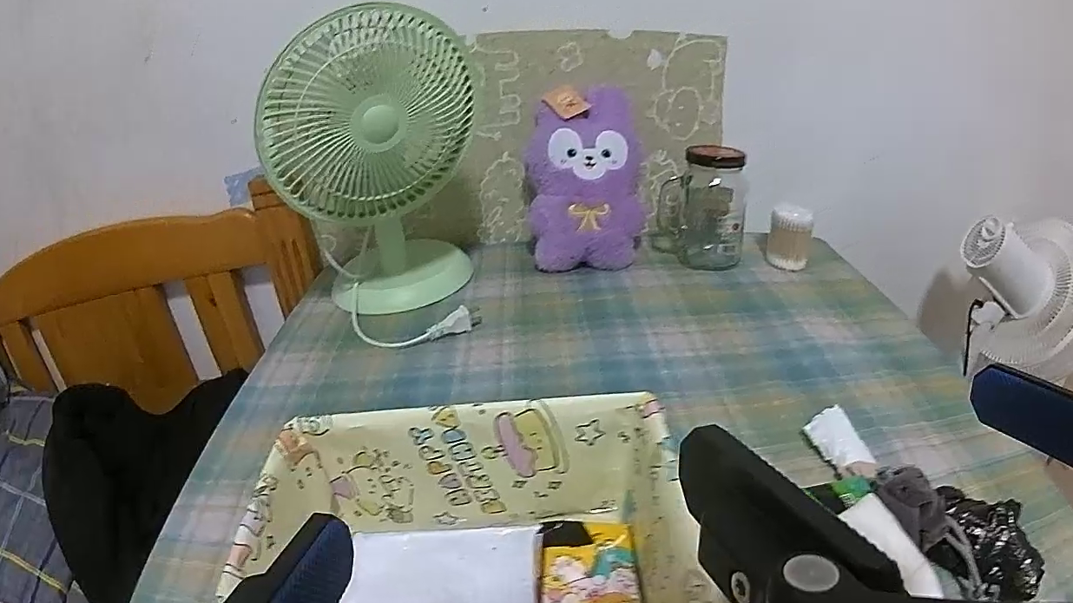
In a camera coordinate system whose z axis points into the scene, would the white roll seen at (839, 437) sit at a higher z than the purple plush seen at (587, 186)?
no
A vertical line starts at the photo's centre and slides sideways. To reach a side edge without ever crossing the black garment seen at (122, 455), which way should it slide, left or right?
right
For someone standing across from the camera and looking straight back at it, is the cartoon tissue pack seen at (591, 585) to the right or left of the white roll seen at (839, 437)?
right
